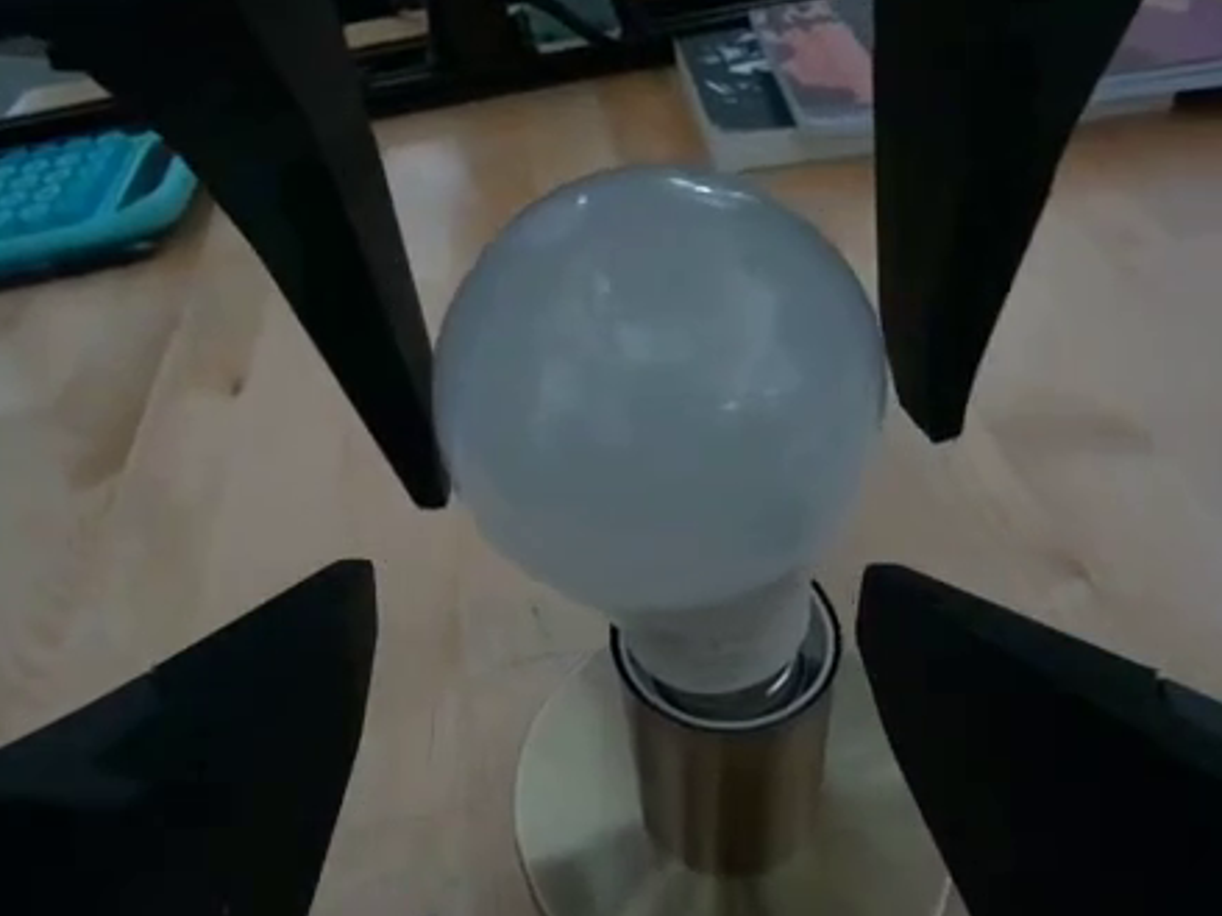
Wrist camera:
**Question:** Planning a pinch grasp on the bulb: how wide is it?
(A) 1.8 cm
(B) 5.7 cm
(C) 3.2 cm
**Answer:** (B)

